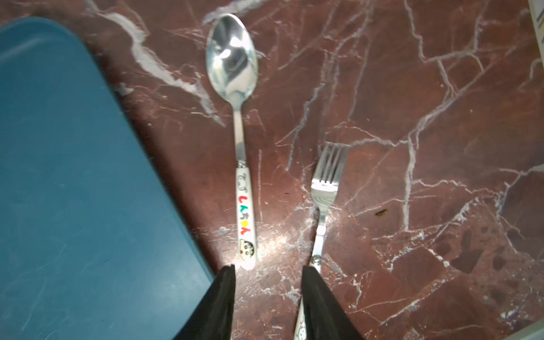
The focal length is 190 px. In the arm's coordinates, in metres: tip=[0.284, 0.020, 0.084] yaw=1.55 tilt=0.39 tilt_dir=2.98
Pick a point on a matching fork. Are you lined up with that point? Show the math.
Matching fork: pixel (329, 169)
Where the gripper would land: (264, 222)
Gap right in the image ≈ 0.056 m
Gap up in the image ≈ 0.044 m
Image right, in the arm's axes = (cos(yaw), sin(yaw)) = (cos(1.55), sin(1.55)) = (0.021, 1.000)
Image up, in the arm's axes = (-sin(yaw), cos(yaw)) = (-1.000, 0.021)
Move = gap right * image right + gap up * image up = 0.056 * (0.021, 1.000) + 0.044 * (-1.000, 0.021) = (-0.043, 0.057) m
New position = tip + move = (0.284, 0.020) + (-0.043, 0.057) = (0.241, 0.077) m
Length of the move = sqrt((-0.043)^2 + 0.057^2) = 0.071 m
Lined up (within 0.02 m)? 0.071 >= 0.02, so no
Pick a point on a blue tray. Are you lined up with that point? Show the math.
Blue tray: pixel (104, 269)
Where the gripper would land: (264, 222)
Gap right in the image ≈ -0.133 m
Gap up in the image ≈ -0.034 m
Image right, in the arm's axes = (cos(yaw), sin(yaw)) = (cos(1.55), sin(1.55)) = (0.021, 1.000)
Image up, in the arm's axes = (-sin(yaw), cos(yaw)) = (-1.000, 0.021)
Move = gap right * image right + gap up * image up = -0.133 * (0.021, 1.000) + (-0.034) * (-1.000, 0.021) = (0.031, -0.134) m
New position = tip + move = (0.284, 0.020) + (0.031, -0.134) = (0.315, -0.114) m
Length of the move = sqrt(0.031^2 + (-0.134)^2) = 0.138 m
Lined up (within 0.02 m)? 0.138 >= 0.02, so no
